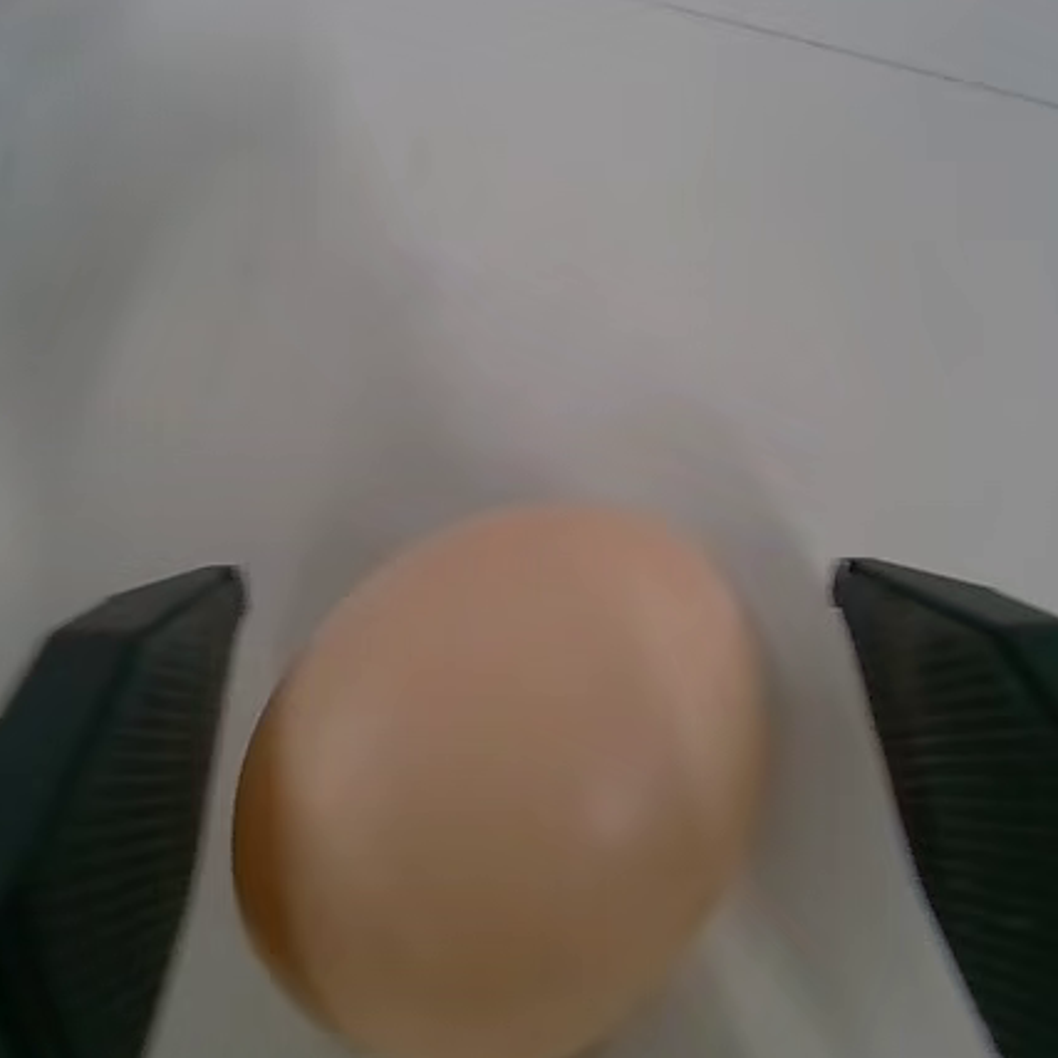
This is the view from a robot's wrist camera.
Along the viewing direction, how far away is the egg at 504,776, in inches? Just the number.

2.9

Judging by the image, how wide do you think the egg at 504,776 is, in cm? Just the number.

4.3

